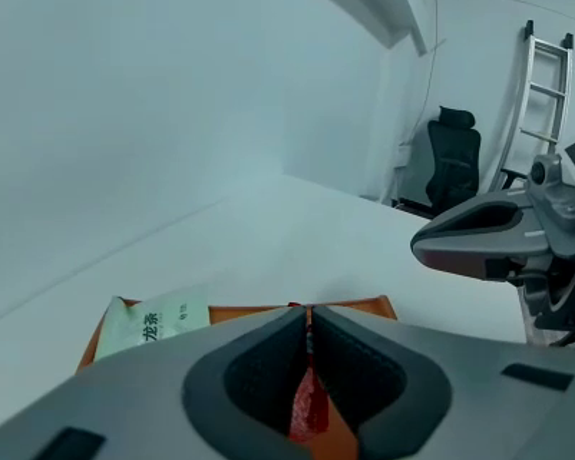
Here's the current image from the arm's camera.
Q1. Depth estimate for point <472, 29>, please. (in inches) Tell me briefly.
A1. Roughly 36.8 in from the viewpoint.

Q2. Okay, point <280, 27> versus point <111, 171>: which one's closer to the camera? Tell me briefly.
A2. It's point <111, 171>.

Q3. Does the camera see point <192, 142> at a greater distance than point <148, 298>? True or false?
A3. True

Q4. How far does the camera sit from point <430, 260> (inches)? Tell me briefly.
A4. Close to 6.1 in.

Q5. What's the camera depth reading for point <481, 101> (inches)? Tell me briefly.
A5. Around 45.3 in.

Q6. If you stretched a string from point <472, 29> straight to point <111, 171>, how long would it be (inches)? Tell me briefly.
A6. Best guess: 95.9 in.

Q7. So how far is point <148, 298> from point <481, 101> (inches)? Tell me briefly.
A7. Estimated: 88.3 in.

